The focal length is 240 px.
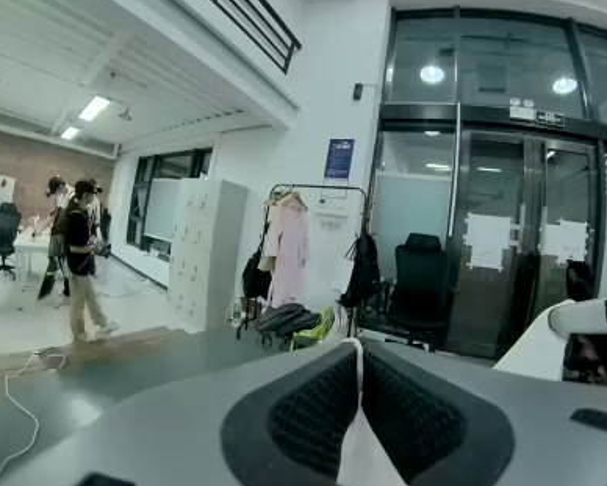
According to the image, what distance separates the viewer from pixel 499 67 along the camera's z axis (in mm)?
1896

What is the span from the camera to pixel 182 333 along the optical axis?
2456 mm

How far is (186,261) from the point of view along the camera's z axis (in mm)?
3050

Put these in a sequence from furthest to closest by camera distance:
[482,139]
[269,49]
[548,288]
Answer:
[269,49] > [482,139] > [548,288]

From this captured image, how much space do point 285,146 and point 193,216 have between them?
1465mm

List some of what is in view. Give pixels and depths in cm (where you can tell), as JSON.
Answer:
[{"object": "clothes rack", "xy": [302, 239], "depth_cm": 242.8}, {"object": "glass doors", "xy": [504, 239]}]

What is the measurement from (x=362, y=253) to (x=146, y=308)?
3.134 metres

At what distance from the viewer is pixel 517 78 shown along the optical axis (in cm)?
179.7

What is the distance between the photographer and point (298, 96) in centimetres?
268.2

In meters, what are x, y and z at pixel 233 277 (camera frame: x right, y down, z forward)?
(-0.917, 0.451, 3.154)

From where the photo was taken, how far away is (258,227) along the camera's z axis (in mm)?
3015

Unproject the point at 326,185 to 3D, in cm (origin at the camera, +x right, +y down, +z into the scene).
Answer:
(23.7, -63.7, 255.1)

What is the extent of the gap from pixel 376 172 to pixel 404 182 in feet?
1.187

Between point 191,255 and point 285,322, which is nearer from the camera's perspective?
point 285,322

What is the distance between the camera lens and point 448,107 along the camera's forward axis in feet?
6.873

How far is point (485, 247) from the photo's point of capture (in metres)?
1.992

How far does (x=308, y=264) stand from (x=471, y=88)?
9.762ft
